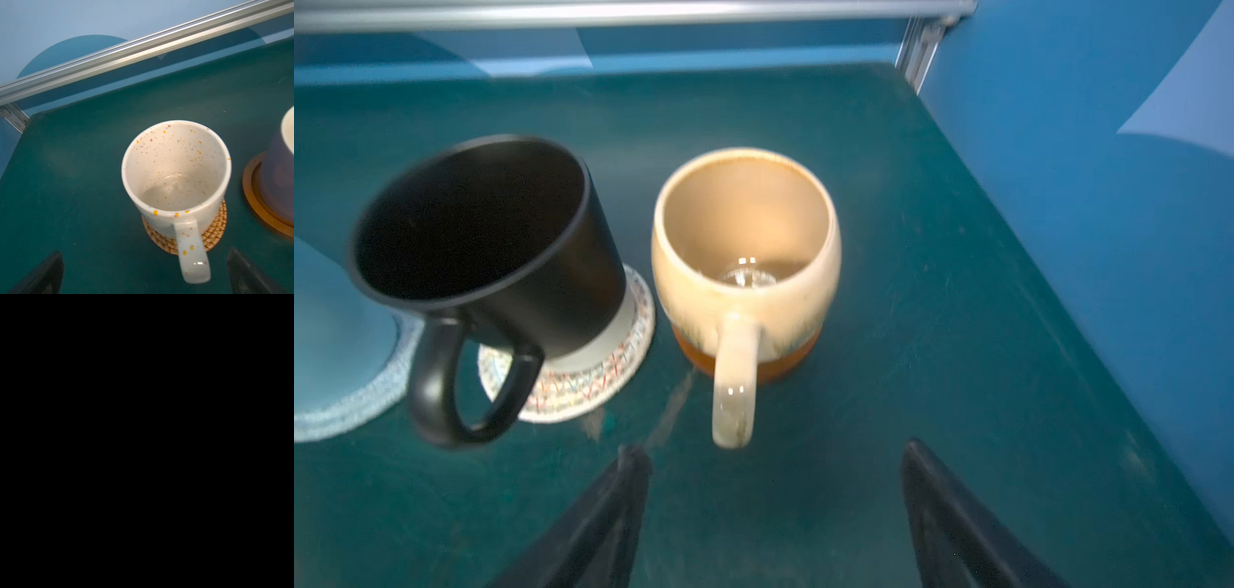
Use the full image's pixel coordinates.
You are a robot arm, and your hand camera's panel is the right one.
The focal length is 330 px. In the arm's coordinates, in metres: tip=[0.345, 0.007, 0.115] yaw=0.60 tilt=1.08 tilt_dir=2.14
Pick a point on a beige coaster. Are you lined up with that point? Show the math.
Beige coaster: at (598, 376)
Where the gripper would land if lowered straight down: (753, 491)
Offset right in the picture ~ -0.096 m
Offset up in the picture ~ 0.057 m
Picture right, in the arm's axes = (cos(yaw), sin(yaw)) = (cos(0.60), sin(0.60)) = (0.825, 0.565)
Picture up, in the arm's axes = (-sin(yaw), cos(yaw)) = (-0.565, 0.825)
Move = offset right * picture right + offset up * picture up = -0.096 * (0.825, 0.565) + 0.057 * (-0.565, 0.825) = (-0.111, -0.007) m
Goal = tip + move = (0.345, 0.007) + (-0.111, -0.007) = (0.234, 0.000) m
Length of the move = sqrt((-0.111)**2 + (-0.007)**2) = 0.111 m
Lined up (within 0.02 m)? 0.111 >= 0.02, so no
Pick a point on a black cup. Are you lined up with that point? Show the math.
Black cup: at (497, 229)
Where the gripper would land if lowered straight down: (753, 491)
Offset right in the picture ~ -0.144 m
Offset up in the picture ~ 0.112 m
Picture right, in the arm's axes = (cos(yaw), sin(yaw)) = (cos(0.60), sin(0.60)) = (0.825, 0.565)
Picture up, in the arm's axes = (-sin(yaw), cos(yaw)) = (-0.565, 0.825)
Move = offset right * picture right + offset up * picture up = -0.144 * (0.825, 0.565) + 0.112 * (-0.565, 0.825) = (-0.182, 0.011) m
Goal = tip + move = (0.345, 0.007) + (-0.182, 0.011) = (0.163, 0.018) m
Length of the move = sqrt((-0.182)**2 + 0.011**2) = 0.182 m
Lined up (within 0.02 m)? 0.182 >= 0.02, so no
